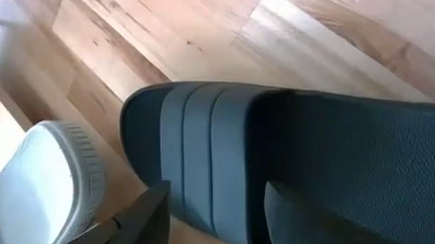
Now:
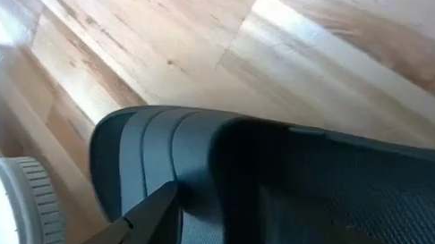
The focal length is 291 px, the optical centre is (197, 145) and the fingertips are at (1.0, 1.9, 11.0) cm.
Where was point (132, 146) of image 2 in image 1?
[173, 117]
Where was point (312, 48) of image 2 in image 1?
[306, 34]
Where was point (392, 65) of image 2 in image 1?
[363, 48]
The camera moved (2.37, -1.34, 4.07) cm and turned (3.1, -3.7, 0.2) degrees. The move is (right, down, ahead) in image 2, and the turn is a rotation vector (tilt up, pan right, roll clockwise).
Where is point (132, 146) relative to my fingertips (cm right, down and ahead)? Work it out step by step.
Match in image 1: (173, 117)
Lens distortion: small
With the camera's turn undone = (173, 117) rotated by (-3.1, 3.7, -0.2) degrees = (192, 133)
Parallax in x = 192 − 132 = 60 px
Pixels from centre = 192 − 197 = -5 px
Depth = (focal length × move right − pixels from centre × move ahead) ÷ parallax = (291 × 2.37 − (-5) × 4.07) ÷ 60 = (689.67 − (-20.35)) ÷ 60 = 710.02 ÷ 60 = 11.8 cm
Right of the camera = (x − centre x) × depth ÷ focal length = (132 − 197) × 11.8 ÷ 291 = -2.6 cm
Down from the camera = (y − centre y) × depth ÷ focal length = (146 − 145) × 11.8 ÷ 291 = 0.0 cm
From the fingertips = (right, down, depth) − fingertips = (-2.6, 0.0, 11.8) − (1.0, 1.9, 11.0) = (-3.6, -1.9, 0.8) cm
Between the fingers? maybe
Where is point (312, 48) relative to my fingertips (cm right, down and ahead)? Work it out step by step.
Match in image 1: (306, 34)
Lens distortion: small
With the camera's turn undone = (306, 34) rotated by (-3.1, 3.7, -0.2) degrees = (325, 49)
Parallax in x = 325 − 312 = 13 px
Pixels from centre = 325 − 197 = 128 px
Depth = (focal length × move right − pixels from centre × move ahead) ÷ parallax = (291 × 2.37 − 128 × 4.07) ÷ 13 = (689.67 − 520.96) ÷ 13 = 168.71 ÷ 13 = 13.0 cm
Right of the camera = (x − centre x) × depth ÷ focal length = (312 − 197) × 13.0 ÷ 291 = 5.1 cm
Down from the camera = (y − centre y) × depth ÷ focal length = (48 − 145) × 13.0 ÷ 291 = -4.3 cm
From the fingertips = (right, down, depth) − fingertips = (5.1, -4.3, 13.0) − (1.0, 1.9, 11.0) = (4.1, -6.2, 2.0) cm
Between the fingers? no
